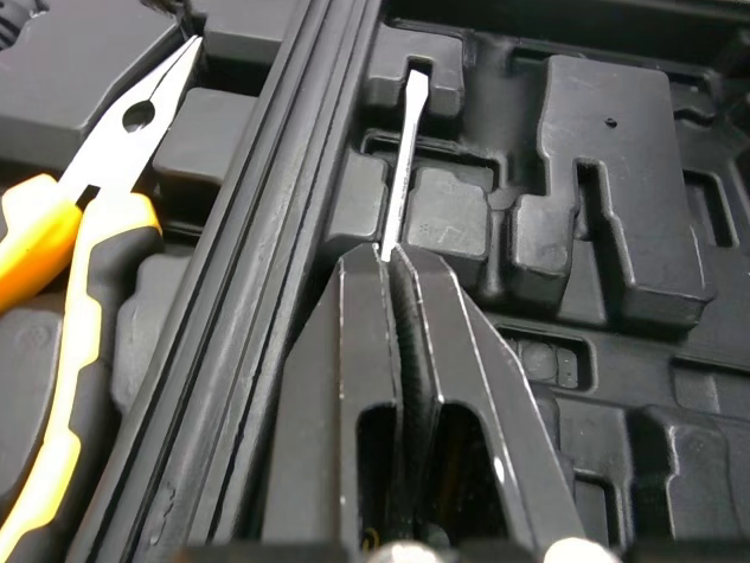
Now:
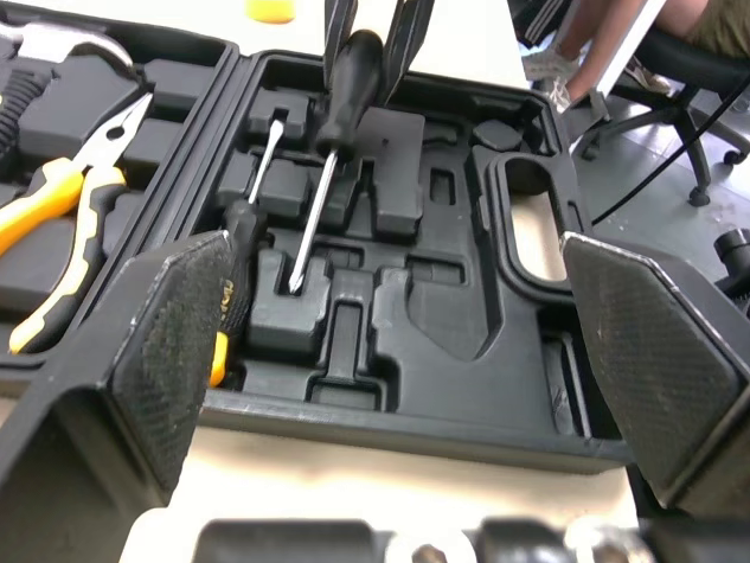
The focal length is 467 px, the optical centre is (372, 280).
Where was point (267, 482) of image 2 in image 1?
out of view
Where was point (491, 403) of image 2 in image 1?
out of view
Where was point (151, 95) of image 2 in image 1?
[199, 40]
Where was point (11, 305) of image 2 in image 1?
out of view
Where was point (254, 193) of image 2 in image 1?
[390, 238]
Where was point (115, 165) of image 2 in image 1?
[138, 187]
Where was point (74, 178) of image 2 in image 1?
[62, 216]
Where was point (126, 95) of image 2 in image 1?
[157, 41]
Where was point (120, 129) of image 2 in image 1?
[147, 109]
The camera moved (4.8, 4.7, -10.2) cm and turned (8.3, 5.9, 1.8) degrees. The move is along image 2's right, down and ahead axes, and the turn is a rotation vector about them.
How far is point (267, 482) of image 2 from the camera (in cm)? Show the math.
Same point in image 1: out of view, so can't triangulate
Depth by eye ≈ 16.1 cm
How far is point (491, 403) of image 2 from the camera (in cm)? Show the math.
Same point in image 1: out of view, so can't triangulate
Depth by eye ≈ 17.0 cm
